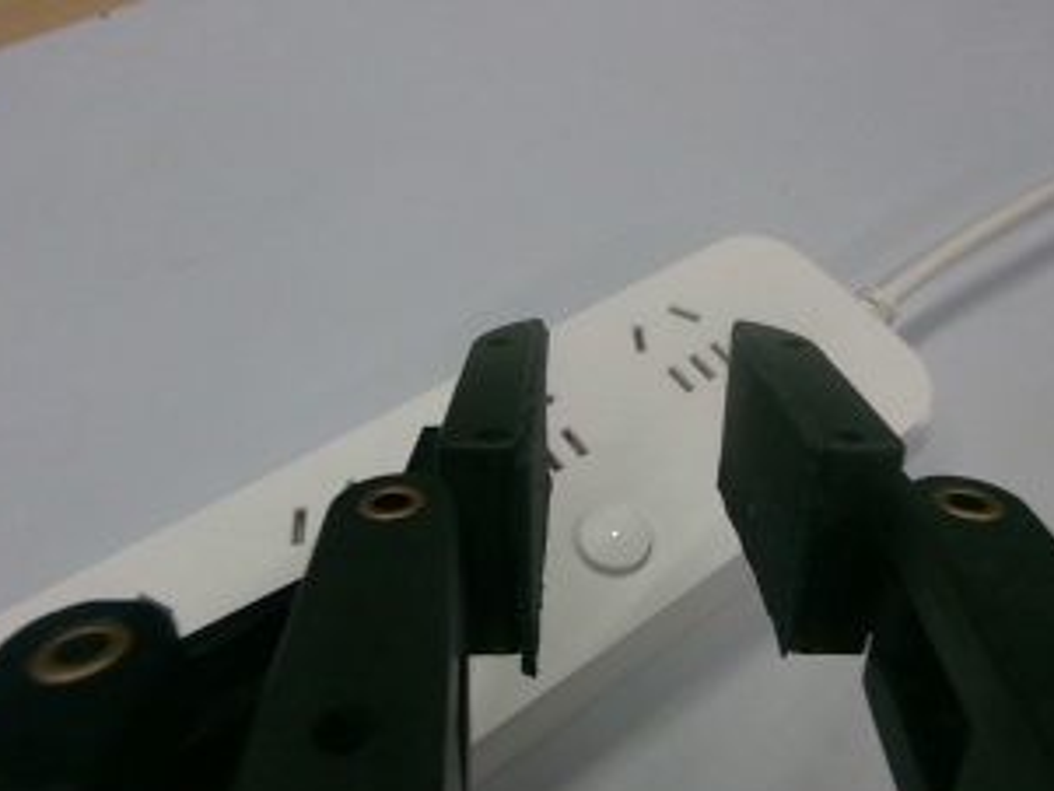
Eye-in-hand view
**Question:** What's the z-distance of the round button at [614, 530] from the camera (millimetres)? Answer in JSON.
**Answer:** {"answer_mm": 149}

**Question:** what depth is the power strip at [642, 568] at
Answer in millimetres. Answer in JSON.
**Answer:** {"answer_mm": 146}

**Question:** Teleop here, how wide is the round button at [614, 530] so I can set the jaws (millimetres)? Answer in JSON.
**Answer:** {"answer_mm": 14}

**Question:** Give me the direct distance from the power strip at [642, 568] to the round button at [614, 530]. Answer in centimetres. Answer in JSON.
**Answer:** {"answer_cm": 0.9}

